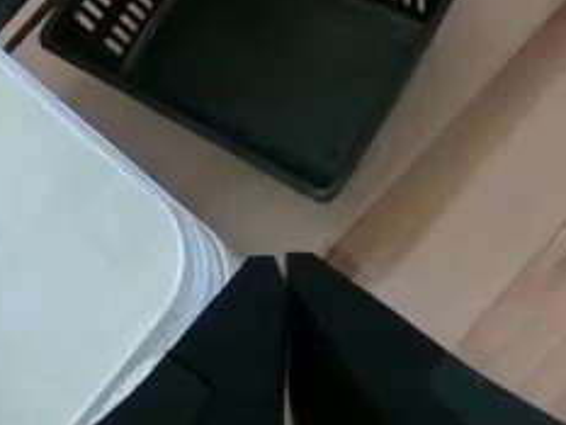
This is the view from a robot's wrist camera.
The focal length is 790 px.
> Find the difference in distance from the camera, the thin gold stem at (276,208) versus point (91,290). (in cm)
can't see any thin gold stem
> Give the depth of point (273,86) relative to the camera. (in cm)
37.3 cm
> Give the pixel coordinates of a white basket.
can't see any white basket
